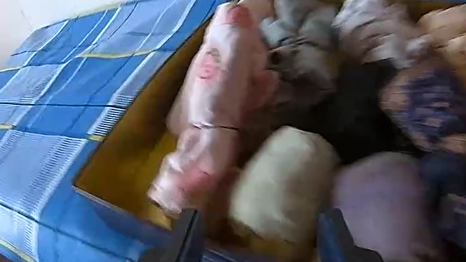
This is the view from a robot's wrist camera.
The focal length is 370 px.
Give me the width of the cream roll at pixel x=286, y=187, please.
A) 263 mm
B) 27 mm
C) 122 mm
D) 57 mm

D) 57 mm

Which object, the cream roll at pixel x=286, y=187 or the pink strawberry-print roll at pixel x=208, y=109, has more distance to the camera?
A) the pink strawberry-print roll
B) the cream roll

A) the pink strawberry-print roll

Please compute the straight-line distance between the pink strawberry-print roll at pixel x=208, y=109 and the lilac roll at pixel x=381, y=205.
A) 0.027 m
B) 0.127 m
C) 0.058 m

B) 0.127 m

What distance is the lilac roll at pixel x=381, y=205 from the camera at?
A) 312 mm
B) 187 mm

B) 187 mm

